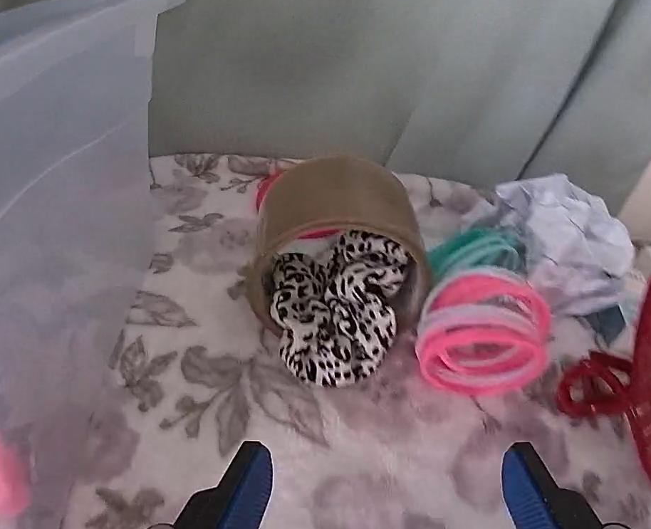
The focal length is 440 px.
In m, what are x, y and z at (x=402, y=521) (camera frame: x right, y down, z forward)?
(0.029, 0.104, 0.153)

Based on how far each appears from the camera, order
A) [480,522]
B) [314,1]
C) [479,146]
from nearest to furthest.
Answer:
[480,522]
[314,1]
[479,146]

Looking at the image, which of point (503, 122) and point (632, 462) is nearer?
point (632, 462)

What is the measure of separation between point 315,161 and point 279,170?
0.127 m

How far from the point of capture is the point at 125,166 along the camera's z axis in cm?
18.7

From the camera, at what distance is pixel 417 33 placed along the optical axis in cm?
26.2

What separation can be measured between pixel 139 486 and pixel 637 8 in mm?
392

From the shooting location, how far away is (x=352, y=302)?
201mm

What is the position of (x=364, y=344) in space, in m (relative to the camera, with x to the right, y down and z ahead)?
(0.017, 0.036, 0.194)

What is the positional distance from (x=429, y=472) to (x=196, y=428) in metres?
0.105

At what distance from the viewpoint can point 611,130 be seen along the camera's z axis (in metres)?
0.282

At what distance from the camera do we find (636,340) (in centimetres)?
16.4

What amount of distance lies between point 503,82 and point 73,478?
33.1cm

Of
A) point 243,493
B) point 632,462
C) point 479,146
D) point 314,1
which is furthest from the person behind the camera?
point 479,146

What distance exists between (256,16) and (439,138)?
15.7cm

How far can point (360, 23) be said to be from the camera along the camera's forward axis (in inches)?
10.39

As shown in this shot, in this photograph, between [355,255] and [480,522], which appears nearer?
[480,522]

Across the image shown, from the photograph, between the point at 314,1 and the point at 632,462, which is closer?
the point at 632,462

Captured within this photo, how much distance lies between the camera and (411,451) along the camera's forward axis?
7.02 inches

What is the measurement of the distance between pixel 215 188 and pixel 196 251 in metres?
0.073

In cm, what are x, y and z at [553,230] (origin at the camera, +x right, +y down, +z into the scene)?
(12.1, -2.2, 21.2)

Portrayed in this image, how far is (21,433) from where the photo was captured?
0.376 ft

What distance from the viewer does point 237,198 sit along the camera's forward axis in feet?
1.019
